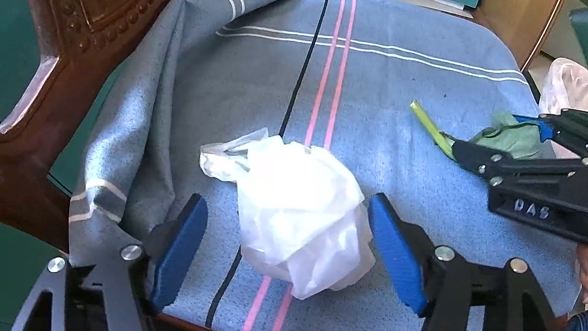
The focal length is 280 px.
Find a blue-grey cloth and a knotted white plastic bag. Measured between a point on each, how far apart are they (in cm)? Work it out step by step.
Blue-grey cloth: pixel (206, 77), depth ≈ 24.8 cm
Knotted white plastic bag: pixel (306, 235), depth ≈ 10.1 cm
Gap across the image ≈ 12.0 cm
Depth gap = 24.8 − 10.1 = 14.7 cm
Total distance = √(gap across the image² + depth gap²) = √(12.0² + 14.7²) = 19.0 cm
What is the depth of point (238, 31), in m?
0.294
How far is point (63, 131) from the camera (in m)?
0.127
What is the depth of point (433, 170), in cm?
18.4
